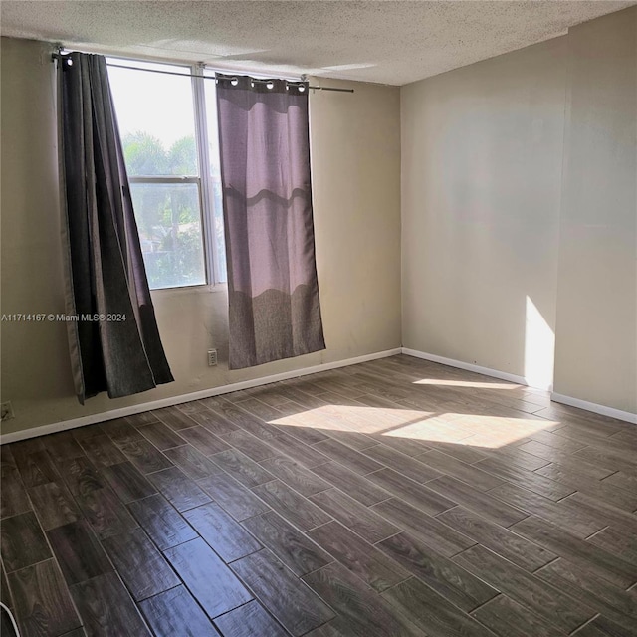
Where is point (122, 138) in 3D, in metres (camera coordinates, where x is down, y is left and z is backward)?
(-1.17, 1.27, -3.75)

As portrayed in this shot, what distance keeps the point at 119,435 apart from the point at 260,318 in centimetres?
132

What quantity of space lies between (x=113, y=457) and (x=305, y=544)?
57.9 inches

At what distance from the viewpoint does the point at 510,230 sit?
4305mm

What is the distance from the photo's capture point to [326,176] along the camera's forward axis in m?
4.72

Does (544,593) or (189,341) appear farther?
(189,341)

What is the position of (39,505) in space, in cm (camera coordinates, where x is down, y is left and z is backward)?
(90, 135, -279)

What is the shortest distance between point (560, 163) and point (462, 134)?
92cm

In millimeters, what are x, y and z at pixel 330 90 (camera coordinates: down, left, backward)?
(-1810, -99, -4574)

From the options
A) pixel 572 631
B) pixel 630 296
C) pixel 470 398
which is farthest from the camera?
pixel 470 398

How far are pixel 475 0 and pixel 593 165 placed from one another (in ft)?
4.07

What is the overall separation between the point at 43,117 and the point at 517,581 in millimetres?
3497

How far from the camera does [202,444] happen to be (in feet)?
11.3

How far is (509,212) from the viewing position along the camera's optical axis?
4293mm

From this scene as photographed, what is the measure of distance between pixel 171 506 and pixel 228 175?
2.34 meters

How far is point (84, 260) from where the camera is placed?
356 cm

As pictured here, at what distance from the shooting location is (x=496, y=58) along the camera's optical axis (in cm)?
419

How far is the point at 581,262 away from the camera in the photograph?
144 inches

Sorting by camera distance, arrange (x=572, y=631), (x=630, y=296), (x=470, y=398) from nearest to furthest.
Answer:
1. (x=572, y=631)
2. (x=630, y=296)
3. (x=470, y=398)

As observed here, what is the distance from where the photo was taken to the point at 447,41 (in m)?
3.69

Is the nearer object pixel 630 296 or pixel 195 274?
pixel 630 296

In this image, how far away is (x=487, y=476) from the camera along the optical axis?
2902 mm

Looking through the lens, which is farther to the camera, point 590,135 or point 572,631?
point 590,135
